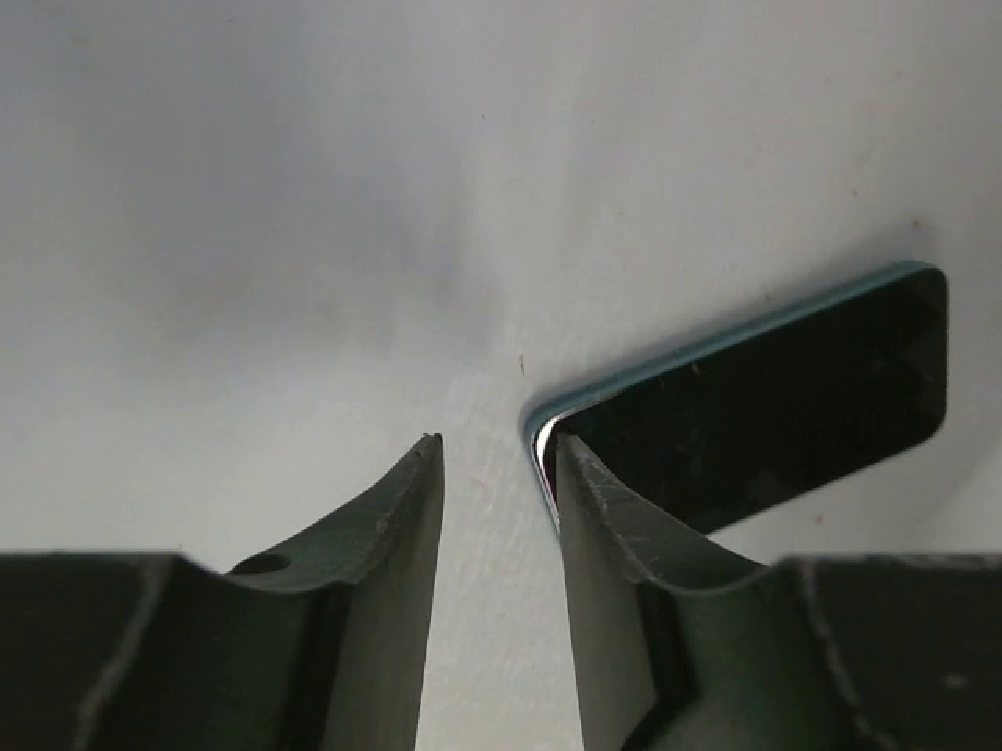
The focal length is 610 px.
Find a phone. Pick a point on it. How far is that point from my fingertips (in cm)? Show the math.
Where the fingertips would meet: pixel (498, 453), depth ≈ 14.9 cm
Phone: pixel (825, 387), depth ≈ 20.3 cm
Forward = object depth - fingertip depth = 20.3 - 14.9 = 5.4 cm
Right of the fingertips ≈ 10.8 cm
Down from the fingertips ≈ -1.5 cm
Distance = √(forward² + right² + down²) = √(5.4² + 10.8² + (-1.5)²) = 12.2 cm
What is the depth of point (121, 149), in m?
0.13
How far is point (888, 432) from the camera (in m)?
0.22
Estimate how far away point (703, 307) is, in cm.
18.6
